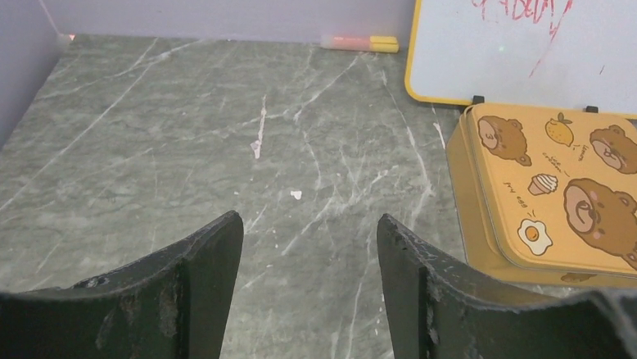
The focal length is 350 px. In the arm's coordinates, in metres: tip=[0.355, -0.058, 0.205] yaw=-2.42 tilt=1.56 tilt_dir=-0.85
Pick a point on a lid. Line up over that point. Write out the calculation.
Lid: at (563, 163)
Going straight down, the gripper lands at: (291, 334)
Error right in the picture ≈ 0.256 m
Error up in the picture ≈ 0.149 m
Picture right, in the arm's axes = (cos(yaw), sin(yaw)) = (cos(-2.42), sin(-2.42)) = (-0.751, -0.661)
Picture up, in the arm's axes = (-sin(yaw), cos(yaw)) = (0.661, -0.751)
Move = error right × picture right + error up × picture up = 0.256 × (-0.751, -0.661) + 0.149 × (0.661, -0.751) = (-0.094, -0.281) m
Target = tip + move = (0.355, -0.058) + (-0.094, -0.281) = (0.261, -0.339) m
Length of the move = √((-0.094)² + (-0.281)²) = 0.296 m
Lined up before the move (within 0.02 m)? 0.296 ≥ 0.02, so no
